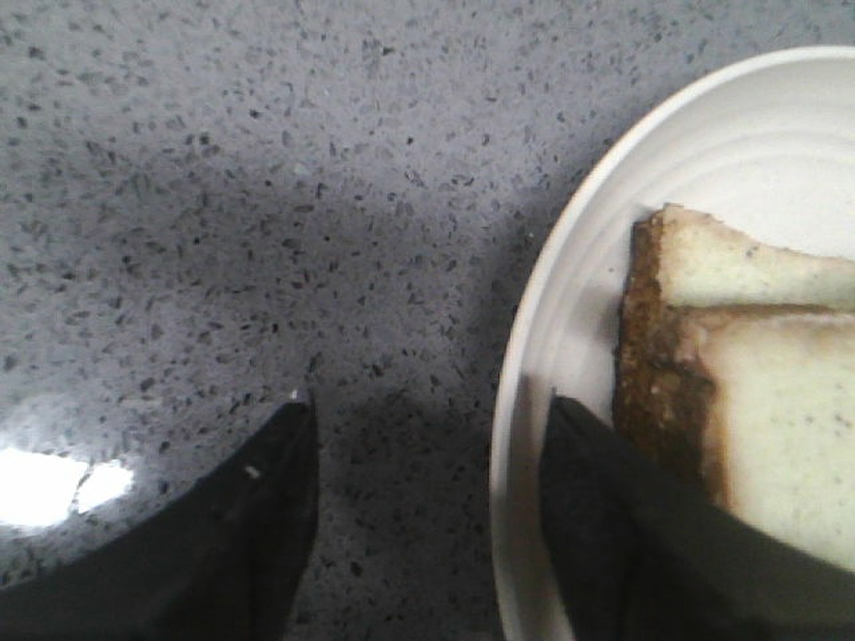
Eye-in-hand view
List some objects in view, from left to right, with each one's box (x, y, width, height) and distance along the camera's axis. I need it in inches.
- white plate: [490, 47, 365, 594]; 6.8 in
- bread slice: [613, 204, 242, 282]; 5.9 in
- bread slice: [651, 306, 204, 264]; 4.5 in

